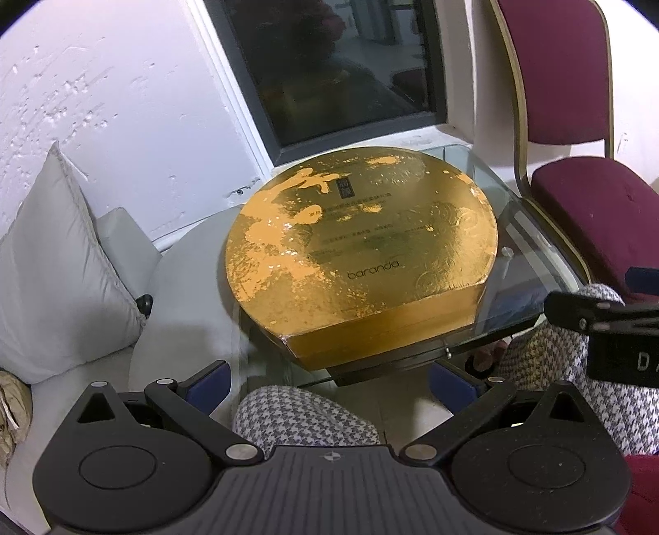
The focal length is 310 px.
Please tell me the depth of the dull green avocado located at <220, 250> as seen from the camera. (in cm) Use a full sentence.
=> I don't see a dull green avocado.
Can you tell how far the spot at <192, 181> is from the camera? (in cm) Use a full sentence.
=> Measured from the camera, the spot at <192, 181> is 62.1 centimetres away.
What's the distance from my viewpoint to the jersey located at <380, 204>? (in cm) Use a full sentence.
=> This photo doesn't show any jersey.
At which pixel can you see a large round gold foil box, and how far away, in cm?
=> <362, 255>, 34.5 centimetres
